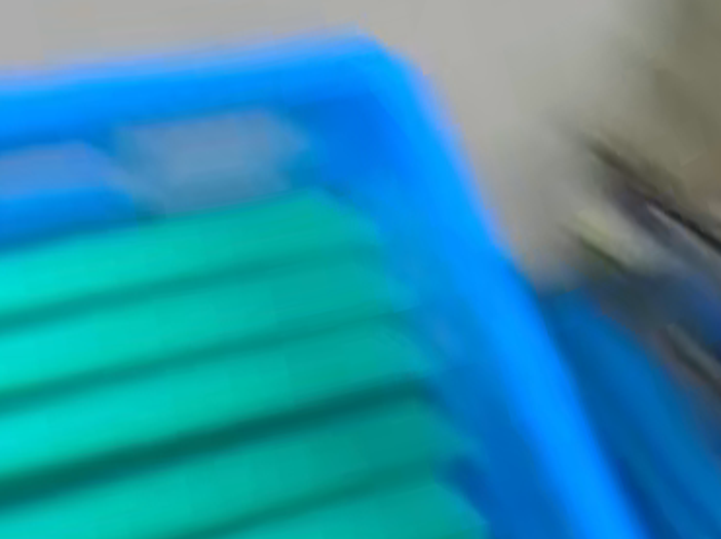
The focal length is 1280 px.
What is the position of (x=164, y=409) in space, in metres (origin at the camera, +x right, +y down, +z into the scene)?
(-0.119, 0.087, 0.798)

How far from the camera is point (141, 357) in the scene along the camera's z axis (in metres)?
0.81

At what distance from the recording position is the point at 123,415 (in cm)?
79.2

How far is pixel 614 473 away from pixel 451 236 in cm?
19.1

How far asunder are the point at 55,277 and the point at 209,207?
0.419 ft

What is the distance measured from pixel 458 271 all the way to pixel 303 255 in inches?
4.10

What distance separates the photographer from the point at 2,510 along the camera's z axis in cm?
75.3

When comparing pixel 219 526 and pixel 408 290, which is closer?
pixel 219 526

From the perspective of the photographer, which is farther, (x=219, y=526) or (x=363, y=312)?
(x=363, y=312)

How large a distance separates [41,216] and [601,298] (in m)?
0.39

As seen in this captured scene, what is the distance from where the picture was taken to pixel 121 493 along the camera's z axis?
76.0cm

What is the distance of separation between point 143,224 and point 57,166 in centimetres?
6.7

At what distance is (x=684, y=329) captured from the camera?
720mm

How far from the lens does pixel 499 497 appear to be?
785 millimetres

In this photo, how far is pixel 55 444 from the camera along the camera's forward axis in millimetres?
777

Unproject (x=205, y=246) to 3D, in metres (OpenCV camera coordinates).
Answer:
(-0.101, -0.015, 0.862)

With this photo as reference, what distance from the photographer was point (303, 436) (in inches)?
31.23

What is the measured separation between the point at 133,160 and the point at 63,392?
15.7 centimetres

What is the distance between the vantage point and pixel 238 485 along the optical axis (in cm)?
76.7

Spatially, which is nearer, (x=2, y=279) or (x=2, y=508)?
(x=2, y=508)

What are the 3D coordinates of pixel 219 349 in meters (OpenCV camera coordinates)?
(-0.090, 0.052, 0.834)
